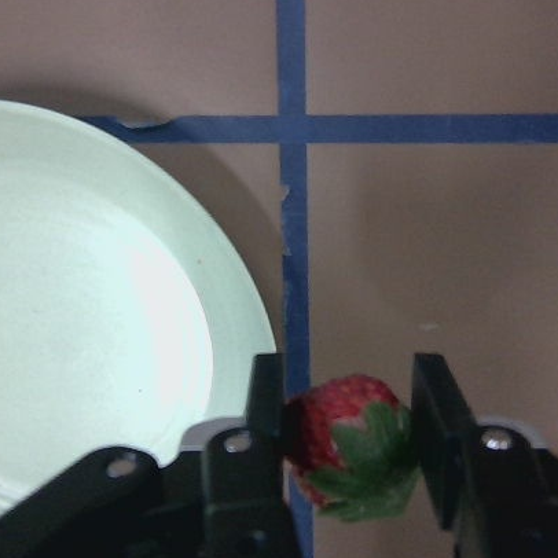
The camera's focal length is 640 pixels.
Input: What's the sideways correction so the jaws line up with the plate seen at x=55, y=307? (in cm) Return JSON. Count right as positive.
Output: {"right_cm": -10.4}
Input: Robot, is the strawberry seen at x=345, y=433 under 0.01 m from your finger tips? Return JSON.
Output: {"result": false}
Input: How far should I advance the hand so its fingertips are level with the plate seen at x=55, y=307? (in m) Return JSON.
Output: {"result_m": 0.076}
